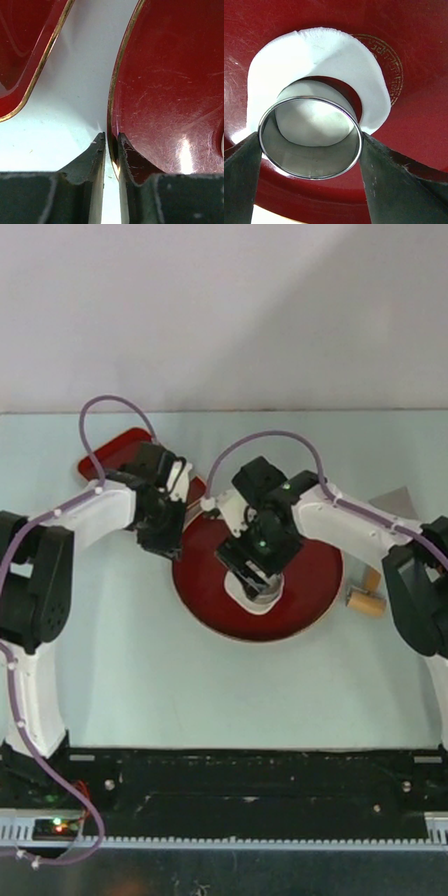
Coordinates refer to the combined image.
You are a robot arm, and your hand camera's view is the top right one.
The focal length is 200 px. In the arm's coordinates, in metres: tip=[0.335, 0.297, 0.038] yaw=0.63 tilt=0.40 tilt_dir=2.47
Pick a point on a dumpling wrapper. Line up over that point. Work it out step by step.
Dumpling wrapper: pixel (312, 122)
Where the gripper would land: (312, 127)
Error right in the picture ≈ 0.001 m
Error up in the picture ≈ 0.004 m
Picture right, in the arm's axes = (cos(yaw), sin(yaw)) = (cos(0.63), sin(0.63)) = (0.808, 0.589)
Picture up, in the arm's axes = (-sin(yaw), cos(yaw)) = (-0.589, 0.808)
Move = error right * picture right + error up * picture up = 0.001 * (0.808, 0.589) + 0.004 * (-0.589, 0.808) = (-0.002, 0.004) m
Target = tip + move = (0.335, 0.297) + (-0.002, 0.004) = (0.333, 0.301) m
Length of the move = sqrt((-0.002)^2 + 0.004^2) = 0.004 m
Lined up to begin with (within 0.02 m)? 0.004 < 0.02, so yes
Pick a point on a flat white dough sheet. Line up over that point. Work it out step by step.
Flat white dough sheet: pixel (317, 51)
Where the gripper would land: (312, 127)
Error right in the picture ≈ 0.002 m
Error up in the picture ≈ 0.058 m
Picture right, in the arm's axes = (cos(yaw), sin(yaw)) = (cos(0.63), sin(0.63)) = (0.808, 0.589)
Picture up, in the arm's axes = (-sin(yaw), cos(yaw)) = (-0.589, 0.808)
Move = error right * picture right + error up * picture up = 0.002 * (0.808, 0.589) + 0.058 * (-0.589, 0.808) = (-0.033, 0.048) m
Target = tip + move = (0.335, 0.297) + (-0.033, 0.048) = (0.302, 0.345) m
Length of the move = sqrt((-0.033)^2 + 0.048^2) = 0.058 m
Lined up to begin with (within 0.02 m)? 0.058 >= 0.02, so no
